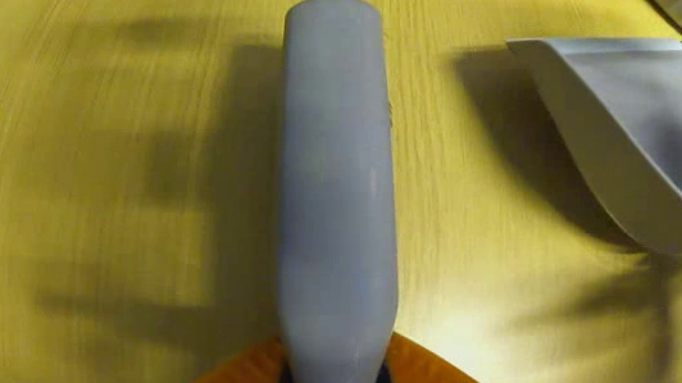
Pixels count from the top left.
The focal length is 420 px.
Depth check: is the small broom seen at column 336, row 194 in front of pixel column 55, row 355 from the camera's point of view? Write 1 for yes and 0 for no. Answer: 1
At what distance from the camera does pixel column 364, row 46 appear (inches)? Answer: 4.8 inches.
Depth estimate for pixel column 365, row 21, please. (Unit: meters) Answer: 0.126 meters.
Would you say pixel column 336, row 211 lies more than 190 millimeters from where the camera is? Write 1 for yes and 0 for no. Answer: 0
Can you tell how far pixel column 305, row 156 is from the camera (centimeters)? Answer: 11.2 centimeters.
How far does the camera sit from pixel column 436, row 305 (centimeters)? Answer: 16.9 centimeters.
